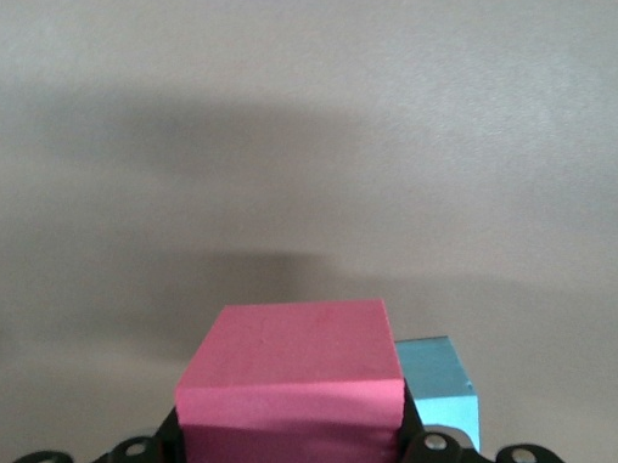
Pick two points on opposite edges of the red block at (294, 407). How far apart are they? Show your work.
Physical size ≈ 5.8 cm
Edge pixels: (177, 407), (402, 407)
Size in the image = 402 - 177 = 225 px
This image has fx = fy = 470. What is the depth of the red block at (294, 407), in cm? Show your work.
Depth = focal length * physical size / size in the image = 470 * 5.8 / 225 = 12.1 cm
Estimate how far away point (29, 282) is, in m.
0.255
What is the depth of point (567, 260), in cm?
24.3
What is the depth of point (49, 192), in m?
0.243
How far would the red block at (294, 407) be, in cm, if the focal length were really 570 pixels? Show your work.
Depth = focal length * physical size / size in the image = 570 * 5.8 / 225 = 14.7 cm
